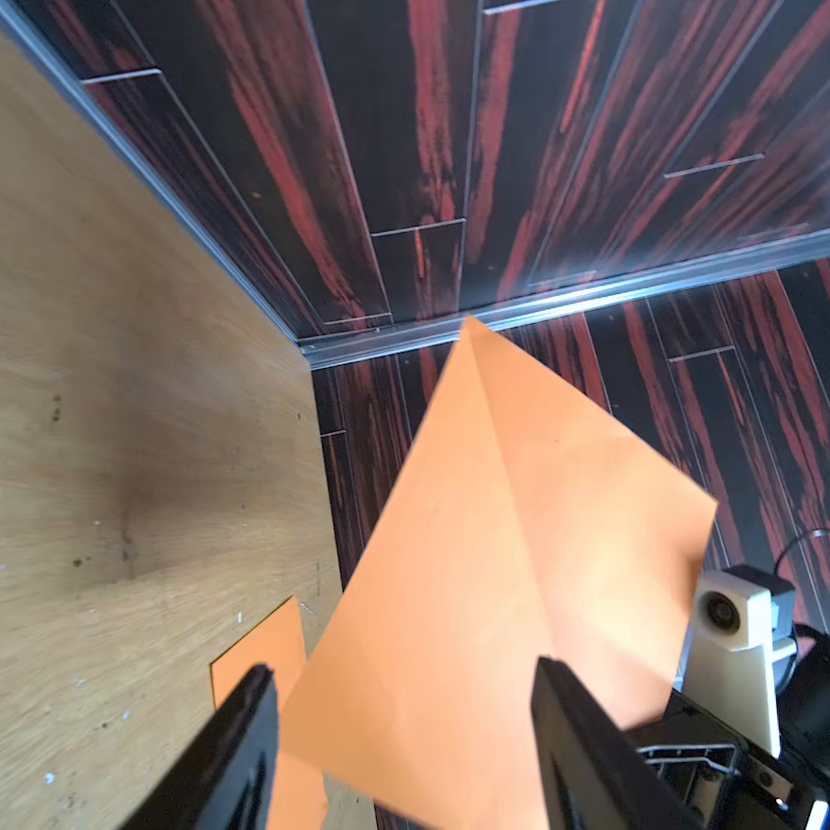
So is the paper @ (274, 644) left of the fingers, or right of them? Left.
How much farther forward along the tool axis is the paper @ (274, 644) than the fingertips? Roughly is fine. About 9in.
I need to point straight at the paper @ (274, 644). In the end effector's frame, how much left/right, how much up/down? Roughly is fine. Left 5in, then down 11in.
